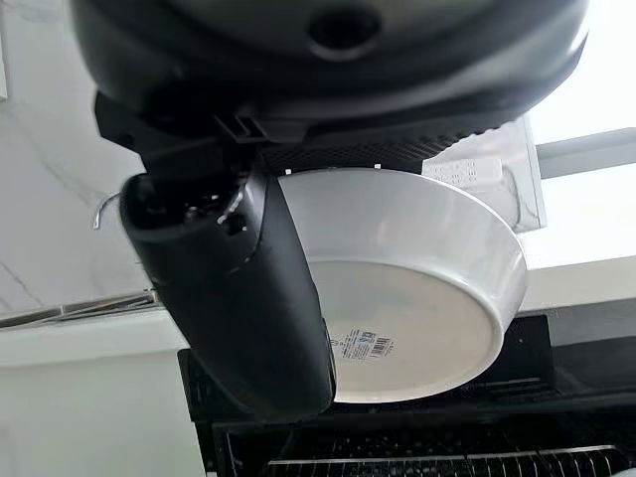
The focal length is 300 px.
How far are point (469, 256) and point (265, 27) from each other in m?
0.123

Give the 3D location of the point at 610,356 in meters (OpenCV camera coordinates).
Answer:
(0.276, 0.102, 0.281)

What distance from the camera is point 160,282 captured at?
2.23 inches

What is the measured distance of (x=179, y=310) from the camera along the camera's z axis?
61mm

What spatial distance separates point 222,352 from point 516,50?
7.5 centimetres

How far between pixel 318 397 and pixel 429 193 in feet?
0.296

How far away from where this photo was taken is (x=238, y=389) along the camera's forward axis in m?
0.076

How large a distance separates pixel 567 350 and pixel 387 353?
228 millimetres

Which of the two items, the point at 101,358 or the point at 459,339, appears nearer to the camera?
the point at 459,339

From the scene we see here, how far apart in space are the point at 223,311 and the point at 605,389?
38.8 cm

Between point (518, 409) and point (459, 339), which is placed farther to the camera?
point (518, 409)

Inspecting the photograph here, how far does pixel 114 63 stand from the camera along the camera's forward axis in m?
0.047

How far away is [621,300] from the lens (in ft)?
0.897

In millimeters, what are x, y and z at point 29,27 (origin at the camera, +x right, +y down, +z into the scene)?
(-803, -614, 814)

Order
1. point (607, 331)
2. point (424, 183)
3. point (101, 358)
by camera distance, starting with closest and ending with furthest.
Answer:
point (424, 183) → point (607, 331) → point (101, 358)

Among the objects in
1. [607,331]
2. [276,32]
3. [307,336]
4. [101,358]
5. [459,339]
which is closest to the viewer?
[276,32]

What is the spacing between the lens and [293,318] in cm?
6.9

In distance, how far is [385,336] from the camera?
168mm

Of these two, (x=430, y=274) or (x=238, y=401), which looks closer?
(x=238, y=401)

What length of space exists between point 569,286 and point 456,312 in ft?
0.597

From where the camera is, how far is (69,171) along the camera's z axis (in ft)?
2.963

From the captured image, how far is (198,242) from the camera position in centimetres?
5.3

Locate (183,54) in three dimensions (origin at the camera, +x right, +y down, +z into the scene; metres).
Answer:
(-0.019, -0.027, 0.042)
